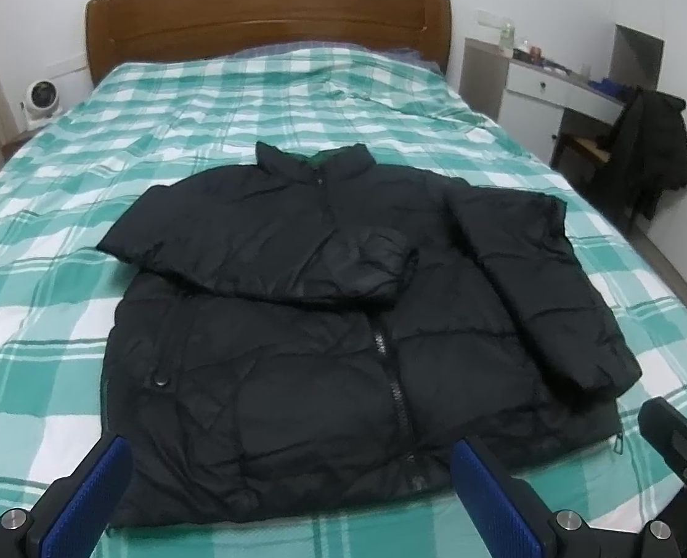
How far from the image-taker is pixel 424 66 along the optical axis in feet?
5.397

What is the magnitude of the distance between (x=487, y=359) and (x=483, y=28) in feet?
7.641

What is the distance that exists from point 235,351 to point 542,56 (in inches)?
100.70

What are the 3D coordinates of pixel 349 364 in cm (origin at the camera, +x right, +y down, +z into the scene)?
(0.5, 6.9, 30.8)

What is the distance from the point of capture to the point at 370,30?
5.507ft

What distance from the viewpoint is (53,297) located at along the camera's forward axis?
38.8 centimetres

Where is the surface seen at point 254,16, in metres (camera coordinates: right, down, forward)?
(-0.380, -1.329, 1.534)

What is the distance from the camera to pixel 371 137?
37.07 inches

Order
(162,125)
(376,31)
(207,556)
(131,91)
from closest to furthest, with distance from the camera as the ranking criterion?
(207,556) < (162,125) < (131,91) < (376,31)

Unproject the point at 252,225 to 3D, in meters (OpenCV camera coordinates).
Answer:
(-0.115, -0.071, 0.479)

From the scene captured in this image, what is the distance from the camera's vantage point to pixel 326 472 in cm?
24.1

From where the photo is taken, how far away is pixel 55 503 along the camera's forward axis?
0.056m

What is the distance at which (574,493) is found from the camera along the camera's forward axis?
0.277 meters

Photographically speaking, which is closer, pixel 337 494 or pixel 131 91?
pixel 337 494

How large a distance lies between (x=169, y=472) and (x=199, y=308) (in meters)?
0.173

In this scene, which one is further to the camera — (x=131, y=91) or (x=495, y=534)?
(x=131, y=91)

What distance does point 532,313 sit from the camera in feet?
1.140

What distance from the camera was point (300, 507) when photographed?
0.765 feet

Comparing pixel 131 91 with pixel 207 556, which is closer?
pixel 207 556

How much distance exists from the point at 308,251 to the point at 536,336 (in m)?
0.249

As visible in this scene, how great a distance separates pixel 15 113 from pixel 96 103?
41.55 inches

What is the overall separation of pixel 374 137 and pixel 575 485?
87.4 centimetres

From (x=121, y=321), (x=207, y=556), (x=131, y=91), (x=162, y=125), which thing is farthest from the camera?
(x=131, y=91)
